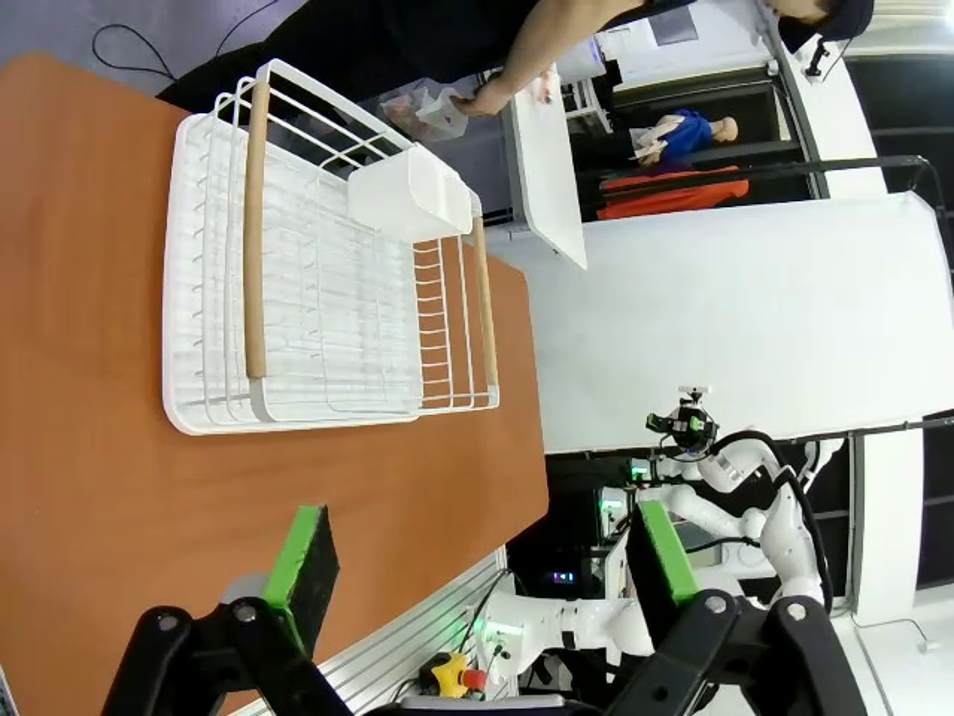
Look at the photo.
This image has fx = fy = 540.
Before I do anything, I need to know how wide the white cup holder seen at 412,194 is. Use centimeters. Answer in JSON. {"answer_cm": 16}
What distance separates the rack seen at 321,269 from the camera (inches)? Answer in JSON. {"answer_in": 25}
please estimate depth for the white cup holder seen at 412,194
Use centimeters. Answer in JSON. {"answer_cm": 59}
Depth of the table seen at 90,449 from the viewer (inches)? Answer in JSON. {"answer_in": 13}
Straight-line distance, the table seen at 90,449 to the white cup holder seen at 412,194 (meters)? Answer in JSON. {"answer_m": 0.42}
